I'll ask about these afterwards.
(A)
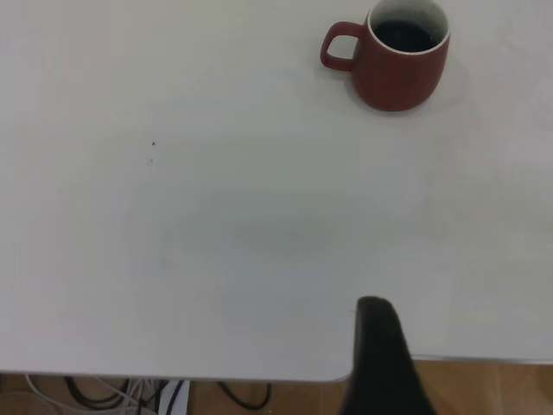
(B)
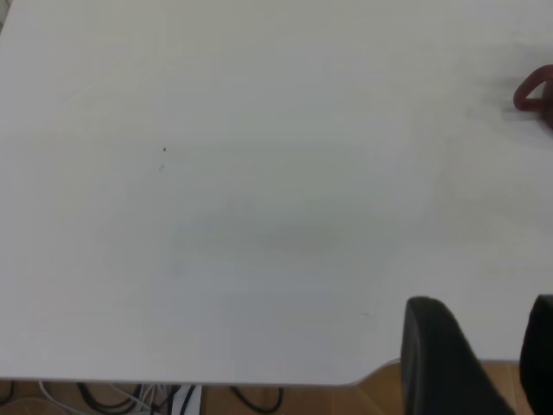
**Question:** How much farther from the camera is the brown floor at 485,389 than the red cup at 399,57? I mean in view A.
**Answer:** 30.3 inches

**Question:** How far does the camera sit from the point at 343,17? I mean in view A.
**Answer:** 24.8 inches

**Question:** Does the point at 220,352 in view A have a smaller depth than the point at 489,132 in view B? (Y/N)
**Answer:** Y

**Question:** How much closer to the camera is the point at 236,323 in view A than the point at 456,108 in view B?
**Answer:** 3.8 inches

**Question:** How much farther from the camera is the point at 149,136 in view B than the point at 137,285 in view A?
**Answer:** 3.1 inches

